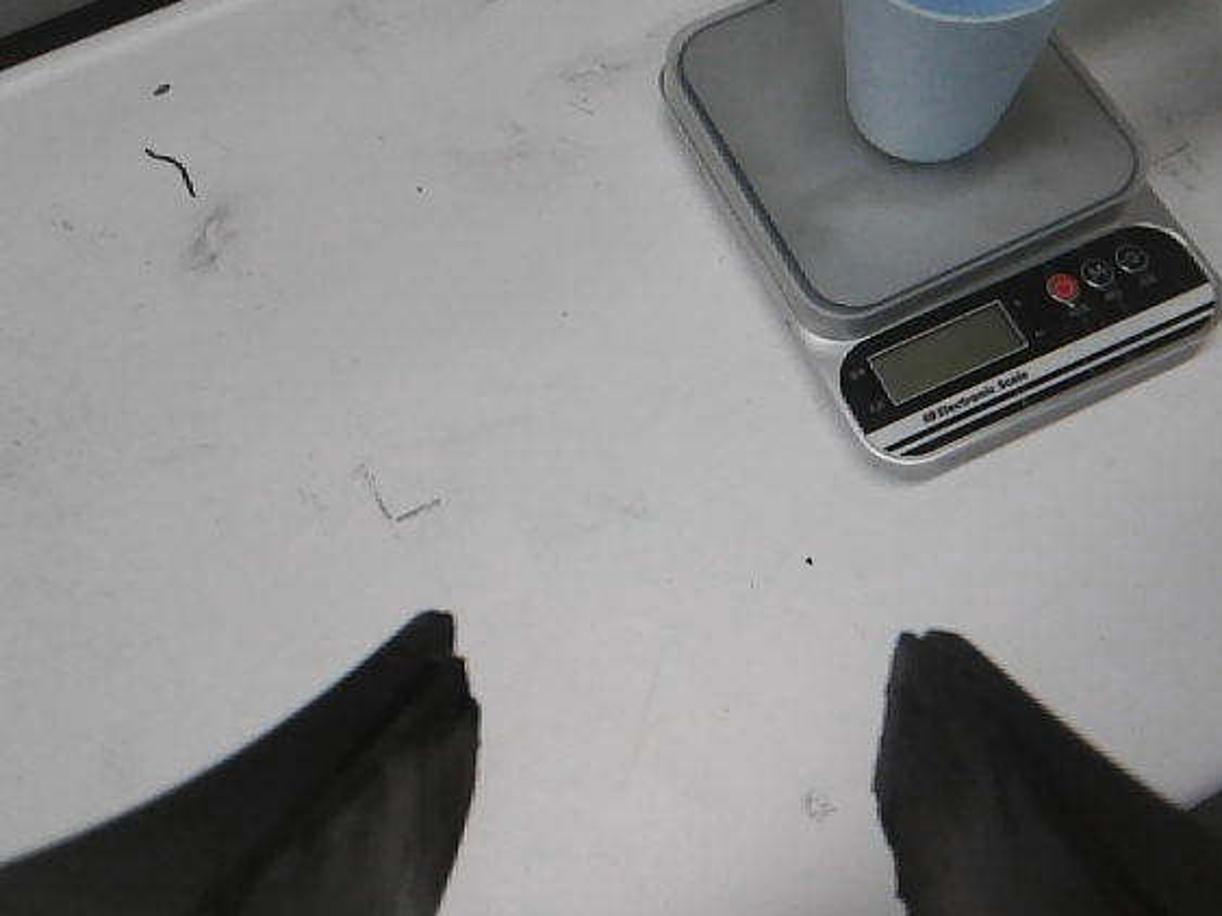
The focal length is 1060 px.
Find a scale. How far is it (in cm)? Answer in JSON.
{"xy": [1019, 350], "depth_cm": 38.1}
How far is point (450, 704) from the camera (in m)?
0.111
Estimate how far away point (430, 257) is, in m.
0.428
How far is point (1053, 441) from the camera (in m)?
0.388
